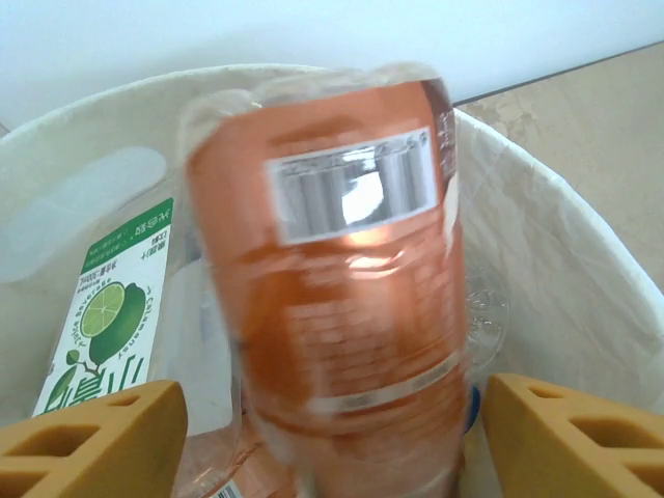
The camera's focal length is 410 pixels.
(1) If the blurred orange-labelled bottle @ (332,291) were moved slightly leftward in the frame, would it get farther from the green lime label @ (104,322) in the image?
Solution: No
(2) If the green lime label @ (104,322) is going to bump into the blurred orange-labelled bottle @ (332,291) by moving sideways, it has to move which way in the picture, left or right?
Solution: Right
